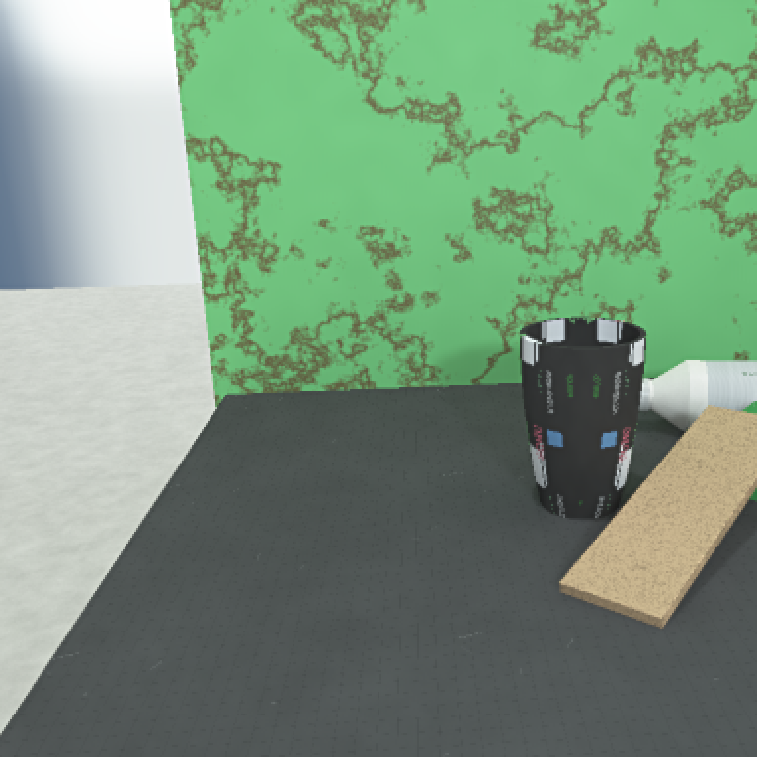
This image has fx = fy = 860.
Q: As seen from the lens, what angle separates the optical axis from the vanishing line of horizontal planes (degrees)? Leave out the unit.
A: 17
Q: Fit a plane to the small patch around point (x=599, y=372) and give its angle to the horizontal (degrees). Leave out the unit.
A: 88
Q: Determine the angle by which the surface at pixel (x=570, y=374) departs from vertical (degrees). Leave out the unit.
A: 2
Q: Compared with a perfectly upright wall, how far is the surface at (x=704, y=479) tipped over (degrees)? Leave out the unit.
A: 77
